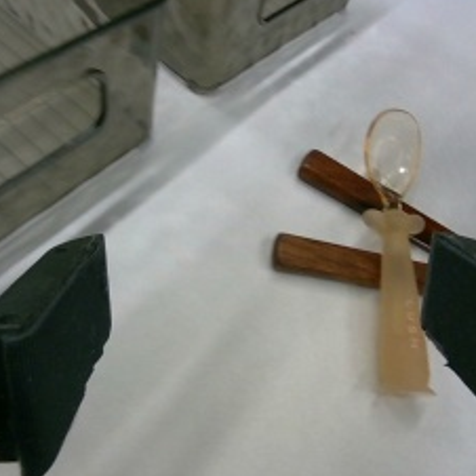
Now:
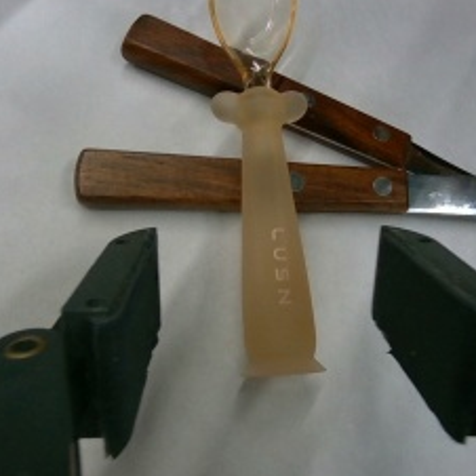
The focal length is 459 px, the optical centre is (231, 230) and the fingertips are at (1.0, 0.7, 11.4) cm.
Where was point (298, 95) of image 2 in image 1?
[418, 218]
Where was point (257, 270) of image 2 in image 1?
[394, 325]
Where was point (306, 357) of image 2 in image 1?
[422, 384]
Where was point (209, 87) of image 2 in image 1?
[353, 202]
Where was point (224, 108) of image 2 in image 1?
[372, 220]
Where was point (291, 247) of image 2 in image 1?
[416, 313]
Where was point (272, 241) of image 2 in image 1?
[406, 308]
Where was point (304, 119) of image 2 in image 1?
[420, 232]
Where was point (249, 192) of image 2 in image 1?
[387, 276]
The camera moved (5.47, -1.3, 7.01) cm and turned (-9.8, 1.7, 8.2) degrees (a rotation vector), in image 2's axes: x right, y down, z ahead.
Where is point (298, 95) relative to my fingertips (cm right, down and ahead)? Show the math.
In image 1: (418, 218)
Lens distortion: small
With the camera's turn undone = (418, 218) rotated by (9.8, -1.7, -8.2) degrees = (397, 113)
Parallax in x = 397 - 298 = 99 px
Pixels from centre = 397 - 231 = 166 px
Depth = (focal length * move right - pixels from centre * move ahead) / parallax = (459 * 5.47 - 166 * 7.01) / 99 = (2510.73 - 1163.66) / 99 = 1347.07 / 99 = 13.6 cm
Right of the camera = (x - centre x) * depth / focal length = (298 - 231) * 13.6 / 459 = 2.0 cm
Down from the camera = (y - centre y) * depth / focal length = (95 - 230) * 13.6 / 459 = -4.0 cm
From the fingertips = (right, down, depth) - fingertips = (2.0, -4.0, 13.6) - (1.0, 0.7, 11.4) = (1.0, -4.7, 2.2) cm
Between the fingers? no
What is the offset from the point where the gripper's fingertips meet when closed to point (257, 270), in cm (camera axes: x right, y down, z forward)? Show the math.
In image 1: (394, 325)
Lens distortion: small
With the camera's turn undone = (394, 325) rotated by (9.8, -1.7, -8.2) degrees = (382, 222)
Parallax in x = 382 - 257 = 125 px
Pixels from centre = 382 - 231 = 151 px
Depth = (focal length * move right - pixels from centre * move ahead) / parallax = (459 * 5.47 - 151 * 7.01) / 125 = (2510.73 - 1058.51) / 125 = 1452.22 / 125 = 11.6 cm
Right of the camera = (x - centre x) * depth / focal length = (257 - 231) * 11.6 / 459 = 0.7 cm
Down from the camera = (y - centre y) * depth / focal length = (270 - 230) * 11.6 / 459 = 1.0 cm
From the fingertips = (right, down, depth) - fingertips = (0.7, 1.0, 11.6) - (1.0, 0.7, 11.4) = (-0.3, 0.3, 0.2) cm
Between the fingers? yes
